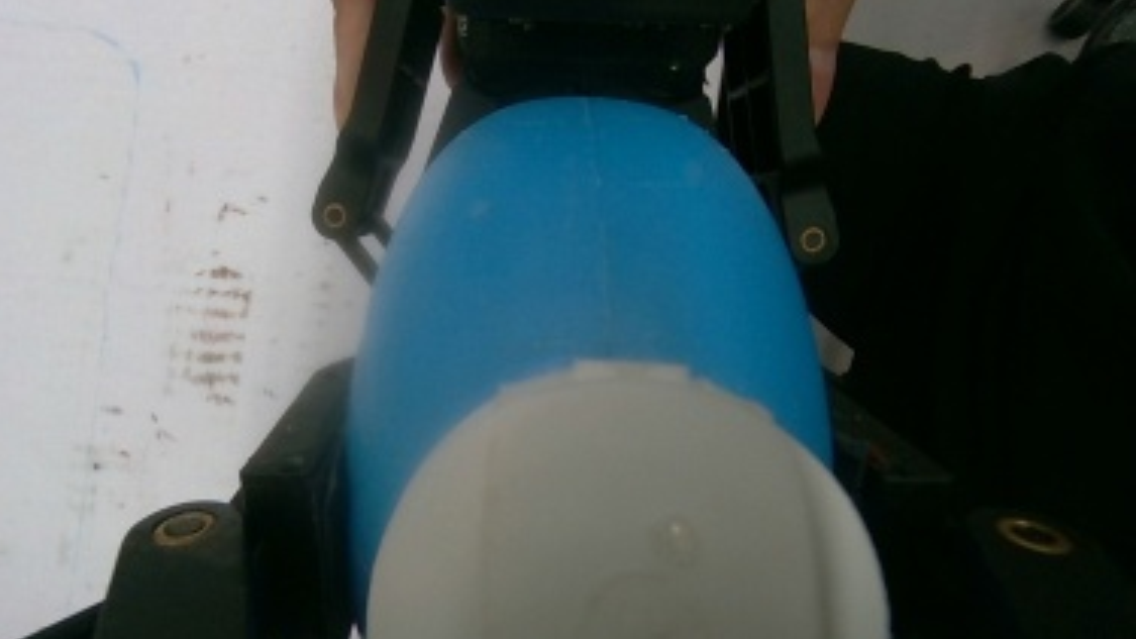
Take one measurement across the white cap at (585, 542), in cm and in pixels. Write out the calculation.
Actual size ≈ 4.4 cm
Endpoints: (383, 542), (867, 542)
Size in the image = 867 - 383 = 484 px
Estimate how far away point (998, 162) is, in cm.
37.3
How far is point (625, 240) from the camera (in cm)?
7.2
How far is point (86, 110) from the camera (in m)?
0.352
